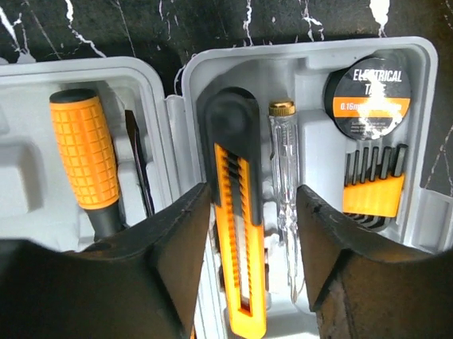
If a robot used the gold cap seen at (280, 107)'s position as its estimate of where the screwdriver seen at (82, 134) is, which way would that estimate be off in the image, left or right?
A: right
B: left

A

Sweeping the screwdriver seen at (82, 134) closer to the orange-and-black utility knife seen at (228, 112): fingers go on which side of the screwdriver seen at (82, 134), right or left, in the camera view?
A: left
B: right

A

